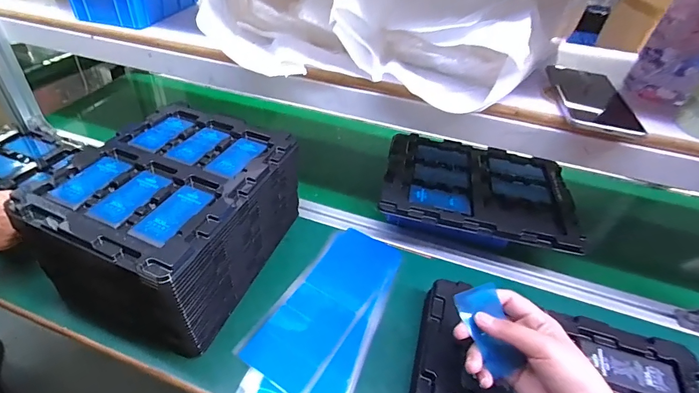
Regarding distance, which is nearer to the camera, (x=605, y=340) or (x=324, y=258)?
(x=605, y=340)

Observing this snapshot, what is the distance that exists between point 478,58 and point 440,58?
0.046 m

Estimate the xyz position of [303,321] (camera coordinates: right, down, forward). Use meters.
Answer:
(-0.061, 0.163, 0.494)

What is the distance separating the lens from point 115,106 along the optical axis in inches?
42.22

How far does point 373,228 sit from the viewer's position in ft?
2.100

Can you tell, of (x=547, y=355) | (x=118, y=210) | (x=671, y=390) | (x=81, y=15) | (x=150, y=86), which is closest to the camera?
(x=547, y=355)

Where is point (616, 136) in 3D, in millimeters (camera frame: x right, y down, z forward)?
(287, -64, 456)

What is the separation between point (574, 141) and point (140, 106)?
1090 mm

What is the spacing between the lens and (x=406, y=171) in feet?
2.097

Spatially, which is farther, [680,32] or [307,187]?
[307,187]

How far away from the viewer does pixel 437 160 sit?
671 millimetres

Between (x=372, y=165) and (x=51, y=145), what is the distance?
1.994 feet

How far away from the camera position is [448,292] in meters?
0.488

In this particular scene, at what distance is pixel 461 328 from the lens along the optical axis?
1.248ft

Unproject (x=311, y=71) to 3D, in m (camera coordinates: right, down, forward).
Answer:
(-0.052, -0.166, 0.511)

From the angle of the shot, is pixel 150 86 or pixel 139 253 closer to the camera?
pixel 139 253

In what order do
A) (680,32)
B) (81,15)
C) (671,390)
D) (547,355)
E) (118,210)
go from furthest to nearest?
(81,15)
(680,32)
(671,390)
(118,210)
(547,355)

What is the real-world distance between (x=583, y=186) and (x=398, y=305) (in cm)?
51.7

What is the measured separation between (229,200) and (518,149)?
35.4 cm

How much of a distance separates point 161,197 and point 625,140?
1.690ft

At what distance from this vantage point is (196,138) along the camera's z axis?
510 mm

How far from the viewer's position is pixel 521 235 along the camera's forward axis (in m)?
0.551

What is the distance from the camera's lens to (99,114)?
106.5 cm
